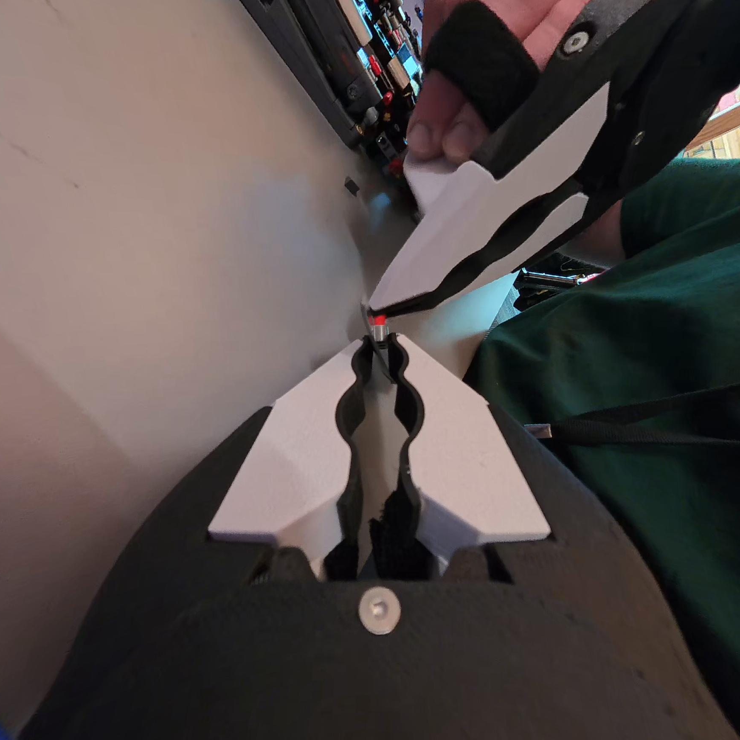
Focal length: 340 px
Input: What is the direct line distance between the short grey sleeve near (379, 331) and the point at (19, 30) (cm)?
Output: 13.7 centimeters or so.
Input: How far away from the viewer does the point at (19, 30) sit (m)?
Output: It's about 0.102 meters away.
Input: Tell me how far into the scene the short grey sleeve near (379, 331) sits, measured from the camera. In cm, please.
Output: 14.2 centimeters, roughly.
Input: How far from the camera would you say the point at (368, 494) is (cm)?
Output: Estimated at 15.6 centimeters.
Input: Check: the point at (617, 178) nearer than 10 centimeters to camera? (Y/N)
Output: N
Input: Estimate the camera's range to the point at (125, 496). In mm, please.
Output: The depth is 91 millimeters.
